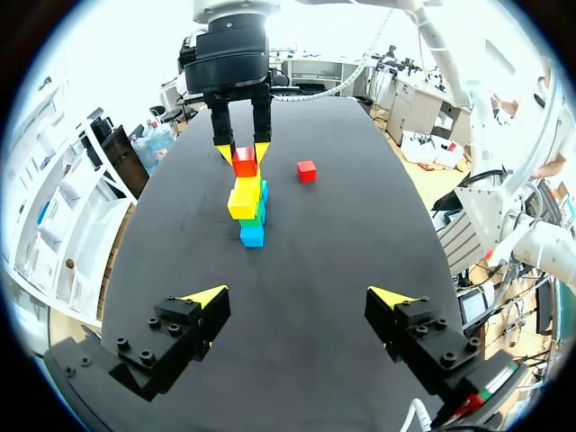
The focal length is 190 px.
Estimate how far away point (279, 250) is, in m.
0.29
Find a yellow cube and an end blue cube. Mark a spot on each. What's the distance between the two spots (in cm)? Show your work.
Yellow cube: at (240, 202), depth: about 23.8 cm
End blue cube: at (250, 234), depth: about 27.6 cm
Gap in the image plane: about 4.5 cm
Depth gap = 27.6 - 23.8 = 3.8 cm
Straight-line distance = sqrt(gap in the image plane^2 + depth gap^2) = sqrt(4.5^2 + 3.8^2) = 5.9 cm
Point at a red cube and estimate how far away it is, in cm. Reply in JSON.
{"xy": [245, 164], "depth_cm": 24.1}
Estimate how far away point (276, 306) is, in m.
0.24
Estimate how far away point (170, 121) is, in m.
1.68
